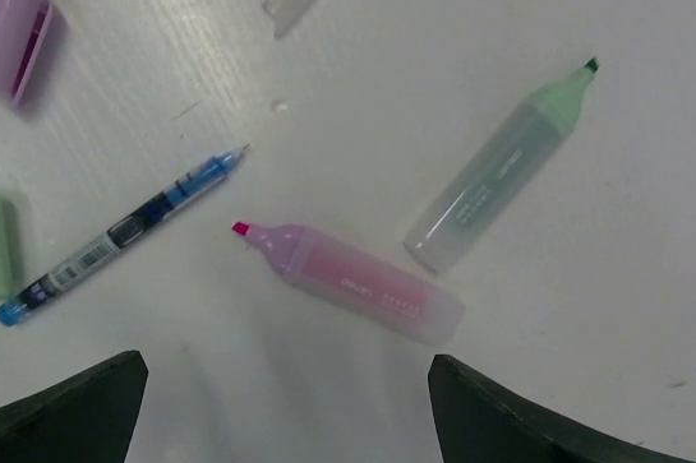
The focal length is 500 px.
1. In the real world, how wide is the green marker near [538, 128] (cm)? Tell me briefly.
About 2.3 centimetres, judging by the image.
2. width of the pink marker near [310, 259] (cm)? Tell me briefly.
Roughly 2.4 centimetres.
3. Can u tell how long the pink marker near [310, 259] is
(Unit: cm) Tell me briefly.
around 10.7 centimetres
4. Find the real distance, not the image one, between the pink marker near [310, 259] and the green marker near [538, 128]. (Unit: cm) Answer in a sentence.
That's roughly 10.5 centimetres.
5. Whats the length of the green marker near [538, 128]
(Unit: cm) Answer in a sentence.
It measures roughly 10.5 centimetres.
